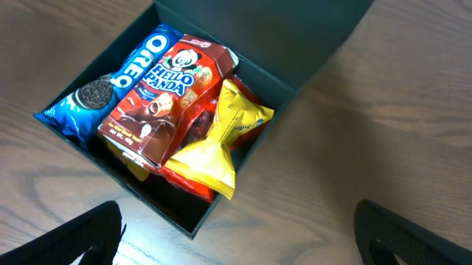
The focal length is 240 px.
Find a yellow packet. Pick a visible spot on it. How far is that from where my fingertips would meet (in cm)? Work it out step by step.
Where the fingertips would meet: at (233, 219), depth ≈ 9.5 cm
Yellow packet: at (202, 162), depth ≈ 20.9 cm
Forward = object depth - fingertip depth = 20.9 - 9.5 = 11.4 cm
Right of the fingertips ≈ -2.7 cm
Down from the fingertips ≈ -0.8 cm
Straight-line distance = √(forward² + right² + down²) = √(11.4² + (-2.7)² + (-0.8)²) = 11.7 cm
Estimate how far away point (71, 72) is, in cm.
33.0
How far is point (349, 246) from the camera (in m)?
0.29
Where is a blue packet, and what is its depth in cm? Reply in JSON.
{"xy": [76, 115], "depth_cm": 22.2}
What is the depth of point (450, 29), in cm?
39.5
